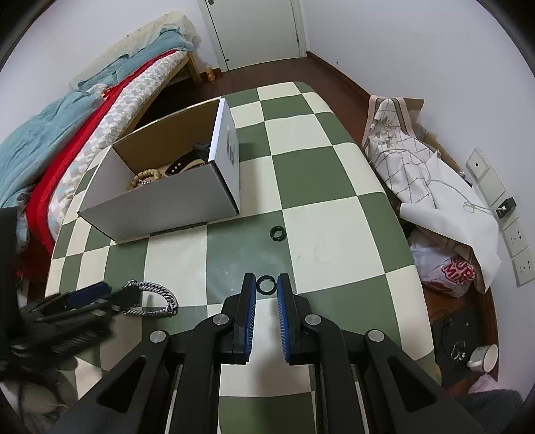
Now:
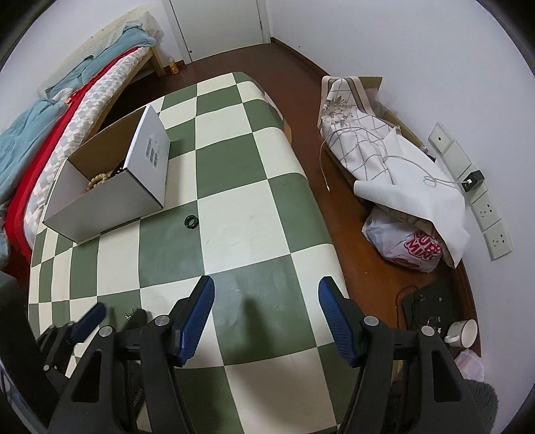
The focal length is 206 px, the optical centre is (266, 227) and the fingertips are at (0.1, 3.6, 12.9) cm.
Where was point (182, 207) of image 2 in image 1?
[263, 216]
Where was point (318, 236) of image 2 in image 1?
[406, 257]
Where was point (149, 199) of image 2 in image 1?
[227, 202]
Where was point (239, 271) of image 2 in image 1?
[336, 291]
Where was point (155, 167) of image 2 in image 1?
[233, 167]
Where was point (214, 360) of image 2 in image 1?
[301, 383]
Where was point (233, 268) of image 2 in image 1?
[329, 288]
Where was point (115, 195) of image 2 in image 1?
[186, 191]
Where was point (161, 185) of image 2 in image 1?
[237, 188]
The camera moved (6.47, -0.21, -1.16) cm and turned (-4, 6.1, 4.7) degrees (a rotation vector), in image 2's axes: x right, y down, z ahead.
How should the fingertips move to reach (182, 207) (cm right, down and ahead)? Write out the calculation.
In image 1: (263, 216)
Lens distortion: too large to triangulate
Depth ≈ 20.6 cm
Right of the camera ≈ -8.9 cm
Down from the camera ≈ -2.1 cm
Offset = (right, down, depth) − fingertips = (-8.9, -2.1, 20.6) − (0.1, 3.6, 12.9) = (-9.0, -5.7, 7.7) cm
Between the fingers? no
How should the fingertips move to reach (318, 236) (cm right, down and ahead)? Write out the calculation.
In image 1: (406, 257)
Lens distortion: too large to triangulate
Depth ≈ 17.6 cm
Right of the camera ≈ 4.6 cm
Down from the camera ≈ 0.8 cm
Offset = (right, down, depth) − fingertips = (4.6, 0.8, 17.6) − (0.1, 3.6, 12.9) = (4.5, -2.8, 4.7) cm
Between the fingers? no
